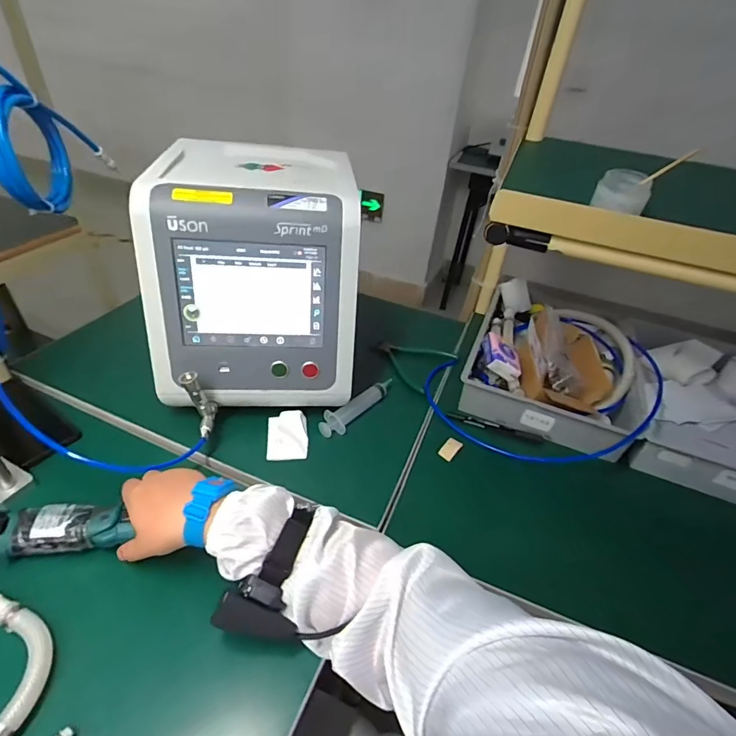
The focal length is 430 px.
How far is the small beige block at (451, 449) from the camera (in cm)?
60.0
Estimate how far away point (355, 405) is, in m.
0.623
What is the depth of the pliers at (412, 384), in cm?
73.1
